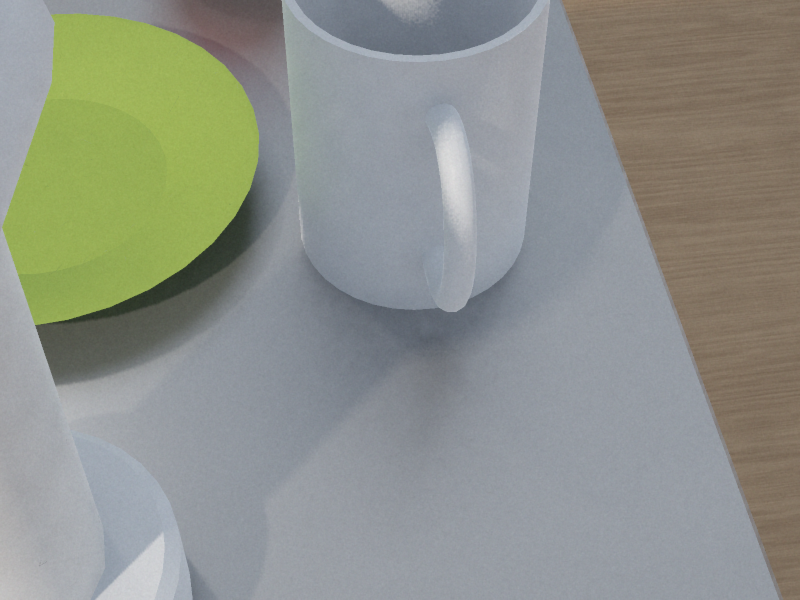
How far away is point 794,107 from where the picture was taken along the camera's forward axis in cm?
151.2

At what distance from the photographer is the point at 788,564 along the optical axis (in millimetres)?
1133

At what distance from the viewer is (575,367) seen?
449mm

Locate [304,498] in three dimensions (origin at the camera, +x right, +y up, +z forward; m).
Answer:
(-0.030, -0.063, 0.416)

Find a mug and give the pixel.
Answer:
(393, 132)

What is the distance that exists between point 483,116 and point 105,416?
0.16 meters

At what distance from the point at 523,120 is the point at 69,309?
0.17 m

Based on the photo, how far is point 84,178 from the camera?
50.2 cm

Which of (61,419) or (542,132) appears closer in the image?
(61,419)

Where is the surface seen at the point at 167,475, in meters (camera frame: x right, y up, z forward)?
(-0.075, -0.057, 0.421)

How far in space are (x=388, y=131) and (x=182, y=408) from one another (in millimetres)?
118

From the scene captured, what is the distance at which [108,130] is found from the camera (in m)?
0.52

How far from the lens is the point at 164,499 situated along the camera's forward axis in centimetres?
37.8

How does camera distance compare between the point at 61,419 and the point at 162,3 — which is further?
the point at 162,3

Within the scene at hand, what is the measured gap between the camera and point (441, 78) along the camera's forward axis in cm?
38.5

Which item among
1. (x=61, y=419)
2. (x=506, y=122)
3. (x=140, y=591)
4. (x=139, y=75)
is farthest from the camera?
(x=139, y=75)

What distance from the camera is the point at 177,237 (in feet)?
1.54

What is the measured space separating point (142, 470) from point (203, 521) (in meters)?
0.04
